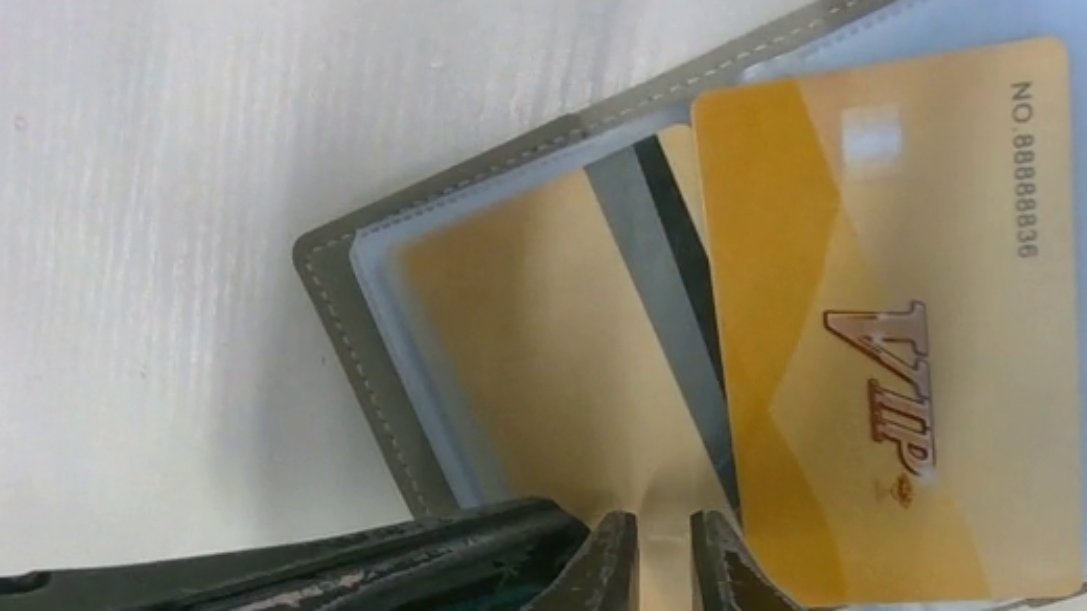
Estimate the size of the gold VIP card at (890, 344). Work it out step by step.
Real span ≈ 8.7 cm
Edges: (880, 65), (900, 602)
Span in the image = √((900 - 880)² + (602 - 65)²) = 537 px
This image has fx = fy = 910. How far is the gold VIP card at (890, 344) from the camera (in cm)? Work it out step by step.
Depth = focal length · real span / span in the image = 910 · 8.7 / 537 = 14.7 cm
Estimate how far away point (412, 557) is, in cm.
13.4
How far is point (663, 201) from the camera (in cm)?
14.6
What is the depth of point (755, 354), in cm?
14.9
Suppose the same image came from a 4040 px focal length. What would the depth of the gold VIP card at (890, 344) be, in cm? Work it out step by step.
Depth = focal length · real span / span in the image = 4040 · 8.7 / 537 = 65.5 cm
